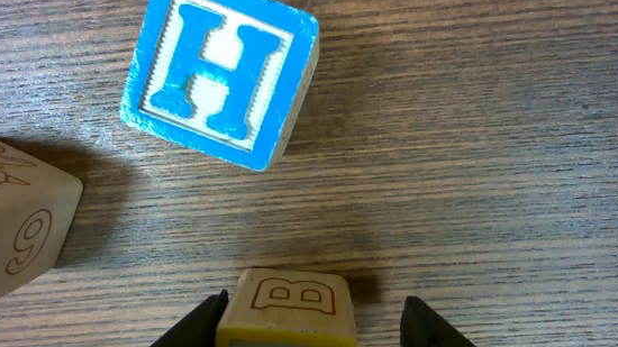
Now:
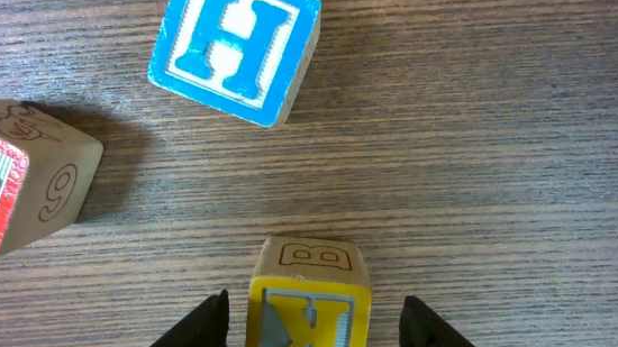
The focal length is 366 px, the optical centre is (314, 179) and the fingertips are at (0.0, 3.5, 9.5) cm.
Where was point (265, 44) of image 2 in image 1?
[255, 75]
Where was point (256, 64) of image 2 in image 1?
[245, 99]
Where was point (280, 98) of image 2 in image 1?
[273, 137]
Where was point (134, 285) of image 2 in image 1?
[120, 334]
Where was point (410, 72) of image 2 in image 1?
[422, 95]
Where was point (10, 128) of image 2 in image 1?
out of view
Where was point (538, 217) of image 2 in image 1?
[569, 253]
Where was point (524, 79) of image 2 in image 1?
[550, 99]
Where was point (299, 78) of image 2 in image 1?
[295, 110]
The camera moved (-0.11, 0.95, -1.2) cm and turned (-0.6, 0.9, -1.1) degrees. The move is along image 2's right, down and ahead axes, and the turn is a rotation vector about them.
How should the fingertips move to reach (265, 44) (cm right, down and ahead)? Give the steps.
In image 1: (255, 75)
Lens distortion: small
Corrected for the turn = (255, 75) rotated by (0.6, -0.9, 1.1) degrees = (251, 69)
Disparity in y = 69 − 44 = 25 px
Pixels from centre = 69 − 179 = -110 px
Depth = (focal length × move down − pixels from centre × move ahead) ÷ disparity = (366 × 0.95 − (-110) × (-1.2)) ÷ 25 = (347.7 − 132) ÷ 25 = 215.7 ÷ 25 = 8.6 cm
Right of the camera = (x − centre x) × depth ÷ focal length = (265 − 314) × 8.6 ÷ 366 = -1.2 cm
Down from the camera = (y − centre y) × depth ÷ focal length = (44 − 179) × 8.6 ÷ 366 = -3.2 cm
Offset = (right, down, depth) − fingertips = (-1.2, -3.2, 8.6) − (0.0, 3.5, 9.5) = (-1.2, -6.7, -0.9) cm
Between the fingers? no
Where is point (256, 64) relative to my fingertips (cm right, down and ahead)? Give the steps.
In image 1: (245, 99)
Lens distortion: small
Corrected for the turn = (245, 99) rotated by (0.6, -0.9, 1.1) degrees = (240, 93)
Disparity in y = 93 − 64 = 29 px
Pixels from centre = 93 − 179 = -86 px
Depth = (focal length × move down − pixels from centre × move ahead) ÷ disparity = (366 × 0.95 − (-86) × (-1.2)) ÷ 29 = (347.7 − 103.2) ÷ 29 = 244.5 ÷ 29 = 8.4 cm
Right of the camera = (x − centre x) × depth ÷ focal length = (256 − 314) × 8.4 ÷ 366 = -1.3 cm
Down from the camera = (y − centre y) × depth ÷ focal length = (64 − 179) × 8.4 ÷ 366 = -2.6 cm
Offset = (right, down, depth) − fingertips = (-1.3, -2.6, 8.4) − (0.0, 3.5, 9.5) = (-1.3, -6.1, -1.1) cm
Between the fingers? no
